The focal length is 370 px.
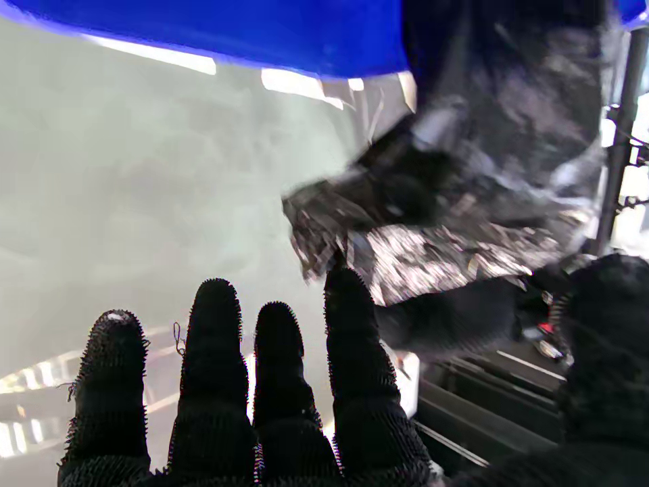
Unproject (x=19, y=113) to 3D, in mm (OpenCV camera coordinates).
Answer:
(-376, -160, 422)

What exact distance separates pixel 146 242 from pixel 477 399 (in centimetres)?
305.9

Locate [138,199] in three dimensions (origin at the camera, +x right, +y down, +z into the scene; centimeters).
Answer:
(-29.1, -6.9, 55.3)

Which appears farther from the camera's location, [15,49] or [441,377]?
[441,377]

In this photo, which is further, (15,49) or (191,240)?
(191,240)

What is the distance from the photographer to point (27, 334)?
452 millimetres

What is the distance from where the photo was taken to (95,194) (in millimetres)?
505

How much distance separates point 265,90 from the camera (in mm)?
758

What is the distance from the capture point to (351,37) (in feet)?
0.857

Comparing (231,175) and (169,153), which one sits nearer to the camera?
(169,153)

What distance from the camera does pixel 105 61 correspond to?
502 mm

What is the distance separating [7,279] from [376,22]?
0.508 meters

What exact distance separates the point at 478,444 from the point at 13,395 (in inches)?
115.86

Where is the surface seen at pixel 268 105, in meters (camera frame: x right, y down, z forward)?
(-0.118, -0.287, 0.765)

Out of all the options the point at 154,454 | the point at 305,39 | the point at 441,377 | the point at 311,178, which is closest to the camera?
the point at 305,39

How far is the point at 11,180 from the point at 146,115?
212 mm

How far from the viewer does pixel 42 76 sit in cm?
43.9

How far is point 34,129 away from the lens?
1.436 feet

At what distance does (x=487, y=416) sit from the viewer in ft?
9.110

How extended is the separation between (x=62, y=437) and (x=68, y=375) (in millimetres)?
88

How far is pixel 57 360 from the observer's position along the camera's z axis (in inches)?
18.86

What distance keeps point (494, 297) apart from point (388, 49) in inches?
7.17

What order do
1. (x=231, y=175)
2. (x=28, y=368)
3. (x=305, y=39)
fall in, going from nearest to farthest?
(x=305, y=39), (x=28, y=368), (x=231, y=175)
